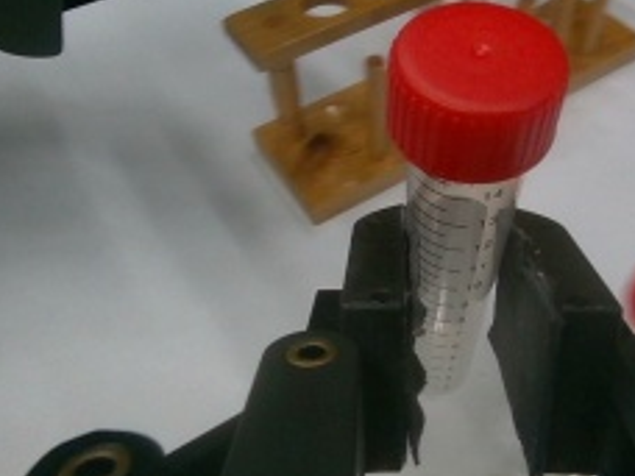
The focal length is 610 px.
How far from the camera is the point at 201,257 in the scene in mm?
303

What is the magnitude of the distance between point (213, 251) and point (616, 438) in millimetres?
252

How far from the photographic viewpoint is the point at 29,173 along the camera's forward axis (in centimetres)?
35.1

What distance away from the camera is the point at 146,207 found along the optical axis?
327 millimetres

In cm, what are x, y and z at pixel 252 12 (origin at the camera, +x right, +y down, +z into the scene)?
(-2.9, -10.2, 27.7)

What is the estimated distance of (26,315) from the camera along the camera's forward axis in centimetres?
29.4

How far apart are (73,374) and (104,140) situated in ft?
0.477

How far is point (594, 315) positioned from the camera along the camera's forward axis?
0.222ft

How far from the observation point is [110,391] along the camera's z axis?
26.7cm

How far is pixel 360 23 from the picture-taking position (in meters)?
0.272

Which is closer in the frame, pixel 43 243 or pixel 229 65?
pixel 43 243

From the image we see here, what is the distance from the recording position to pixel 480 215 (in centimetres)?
7.0

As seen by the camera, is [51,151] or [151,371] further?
[51,151]

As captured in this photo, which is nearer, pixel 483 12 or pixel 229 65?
pixel 483 12

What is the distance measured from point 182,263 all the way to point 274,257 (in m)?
0.044

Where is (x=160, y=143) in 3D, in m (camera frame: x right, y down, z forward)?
(-0.087, -0.054, 0.355)

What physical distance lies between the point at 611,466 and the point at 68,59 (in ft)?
1.376
